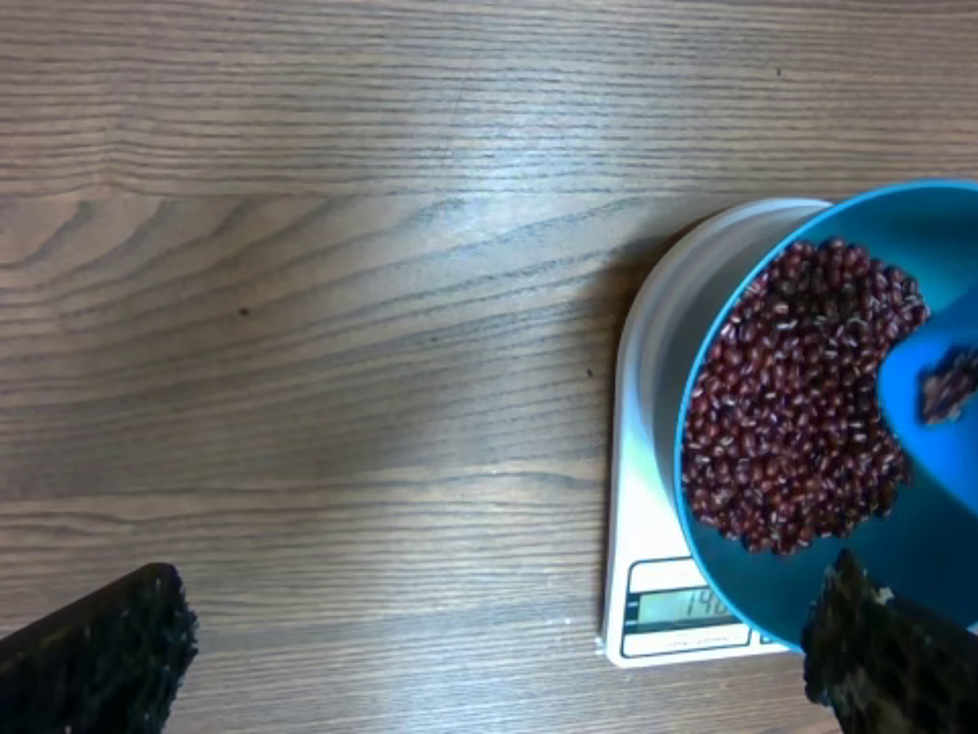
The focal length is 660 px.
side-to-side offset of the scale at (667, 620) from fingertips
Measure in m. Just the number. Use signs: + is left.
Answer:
-0.075
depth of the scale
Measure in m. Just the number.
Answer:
0.318
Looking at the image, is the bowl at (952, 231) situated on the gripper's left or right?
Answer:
right
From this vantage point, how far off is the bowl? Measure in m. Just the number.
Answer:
0.240
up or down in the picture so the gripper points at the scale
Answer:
down
